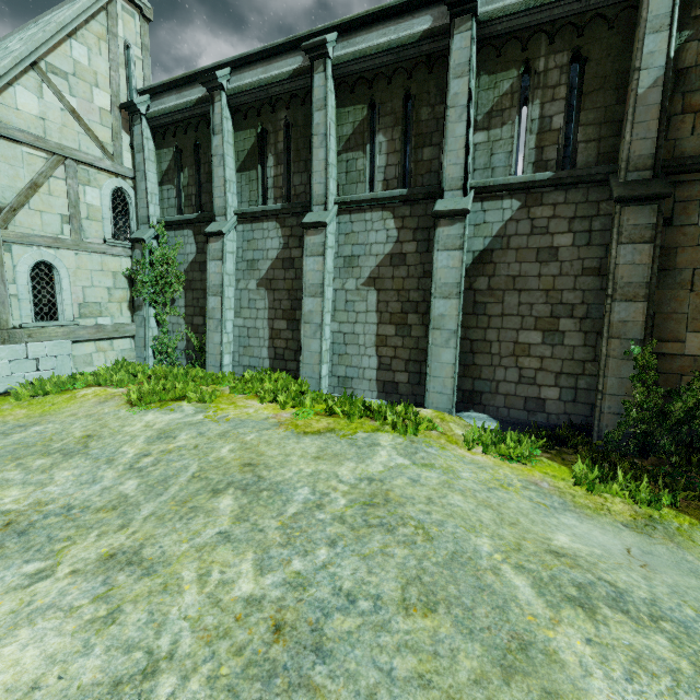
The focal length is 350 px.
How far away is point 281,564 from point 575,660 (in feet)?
8.14

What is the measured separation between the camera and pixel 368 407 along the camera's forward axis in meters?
7.70

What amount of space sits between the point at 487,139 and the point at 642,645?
937 centimetres

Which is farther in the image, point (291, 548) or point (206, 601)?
point (291, 548)

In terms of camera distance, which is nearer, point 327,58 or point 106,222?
point 327,58

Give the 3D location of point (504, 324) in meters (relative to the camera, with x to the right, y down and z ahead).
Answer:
(3.73, -0.62, 8.44)

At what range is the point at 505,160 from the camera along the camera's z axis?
27.2ft

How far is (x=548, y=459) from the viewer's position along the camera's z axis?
6734 millimetres

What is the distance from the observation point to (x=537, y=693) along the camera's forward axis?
91.8 inches

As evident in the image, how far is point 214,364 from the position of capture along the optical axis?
11.6 metres

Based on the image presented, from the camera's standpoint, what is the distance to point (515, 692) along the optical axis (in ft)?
7.66

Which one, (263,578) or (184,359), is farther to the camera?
(184,359)

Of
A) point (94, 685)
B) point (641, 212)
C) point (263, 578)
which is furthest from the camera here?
point (641, 212)

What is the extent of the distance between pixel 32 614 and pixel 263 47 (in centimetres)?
1331

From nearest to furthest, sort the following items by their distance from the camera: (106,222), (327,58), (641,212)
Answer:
(641,212) < (327,58) < (106,222)

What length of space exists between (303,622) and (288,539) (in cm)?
102

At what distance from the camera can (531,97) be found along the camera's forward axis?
794cm

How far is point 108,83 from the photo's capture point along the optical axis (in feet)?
39.3

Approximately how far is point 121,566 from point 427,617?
293 centimetres

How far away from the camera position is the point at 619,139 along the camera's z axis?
7406mm

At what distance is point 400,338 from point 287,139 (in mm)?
7062

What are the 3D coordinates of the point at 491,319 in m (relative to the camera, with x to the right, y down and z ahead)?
(3.47, -0.74, 8.56)

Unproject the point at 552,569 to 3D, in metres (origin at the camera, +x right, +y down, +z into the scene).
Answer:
(2.01, 2.17, 3.46)
